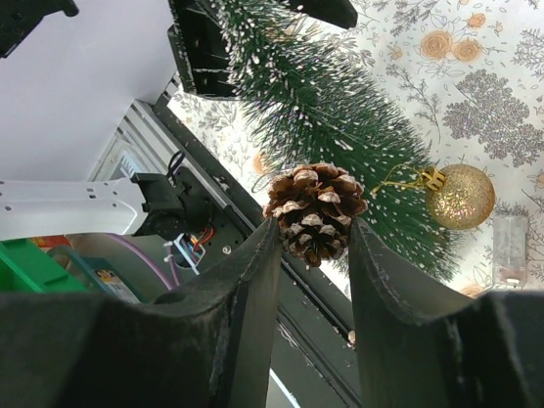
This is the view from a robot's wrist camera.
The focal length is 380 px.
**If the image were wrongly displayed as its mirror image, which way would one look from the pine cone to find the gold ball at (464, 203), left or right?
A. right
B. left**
B

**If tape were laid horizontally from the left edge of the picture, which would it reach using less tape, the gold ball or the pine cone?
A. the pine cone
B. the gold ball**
A

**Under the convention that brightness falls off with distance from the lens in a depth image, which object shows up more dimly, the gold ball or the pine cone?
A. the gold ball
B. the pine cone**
A

